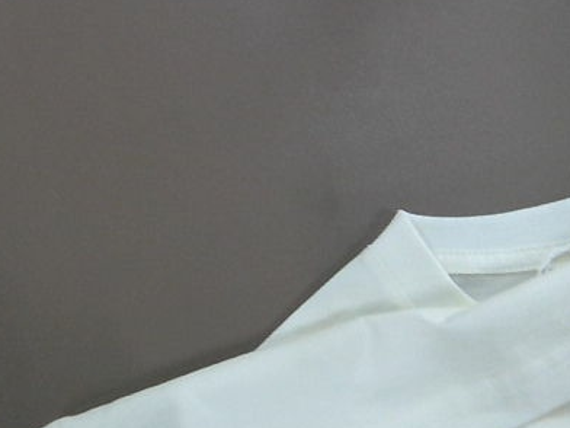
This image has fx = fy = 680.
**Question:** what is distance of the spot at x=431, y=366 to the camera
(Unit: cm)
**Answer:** 27.6 cm

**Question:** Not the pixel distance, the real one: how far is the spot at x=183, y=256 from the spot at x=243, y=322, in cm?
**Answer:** 3.6 cm

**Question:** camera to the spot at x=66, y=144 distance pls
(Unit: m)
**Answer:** 0.286 m

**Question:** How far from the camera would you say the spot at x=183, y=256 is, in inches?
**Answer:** 10.9 in

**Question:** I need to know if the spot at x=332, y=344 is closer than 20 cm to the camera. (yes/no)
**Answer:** no

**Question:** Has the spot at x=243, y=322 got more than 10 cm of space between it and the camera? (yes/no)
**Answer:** yes

